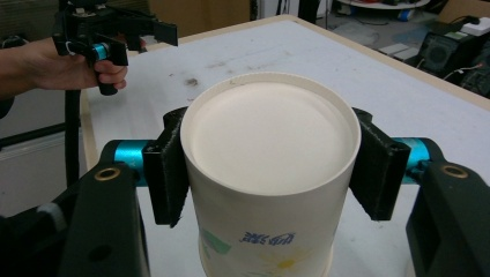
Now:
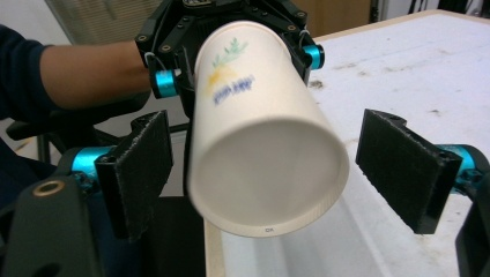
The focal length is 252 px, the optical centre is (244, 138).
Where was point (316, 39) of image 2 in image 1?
[195, 37]
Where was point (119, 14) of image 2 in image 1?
out of view
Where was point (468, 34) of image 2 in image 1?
[304, 39]
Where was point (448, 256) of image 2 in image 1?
hidden
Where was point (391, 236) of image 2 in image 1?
hidden
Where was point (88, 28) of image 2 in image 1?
out of view
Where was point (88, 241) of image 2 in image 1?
on the gripper
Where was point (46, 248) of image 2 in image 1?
on the gripper
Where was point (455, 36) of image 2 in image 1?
[296, 40]
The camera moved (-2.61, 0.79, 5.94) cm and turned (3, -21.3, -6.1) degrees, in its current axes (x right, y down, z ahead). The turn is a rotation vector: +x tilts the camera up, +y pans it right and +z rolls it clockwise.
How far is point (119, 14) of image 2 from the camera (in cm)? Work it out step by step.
Same point in image 1: out of view, so can't triangulate
Depth by eye ≈ 163.8 cm
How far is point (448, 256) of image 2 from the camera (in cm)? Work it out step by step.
Same point in image 1: hidden, so can't triangulate
Depth by eye ≈ 16.6 cm
